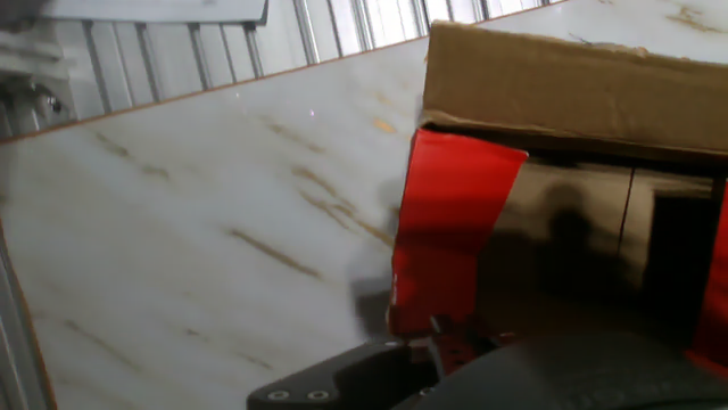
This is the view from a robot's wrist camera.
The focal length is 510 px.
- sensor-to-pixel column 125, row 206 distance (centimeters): 43.9
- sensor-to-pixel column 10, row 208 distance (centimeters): 45.1
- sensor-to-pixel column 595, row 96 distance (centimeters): 23.2
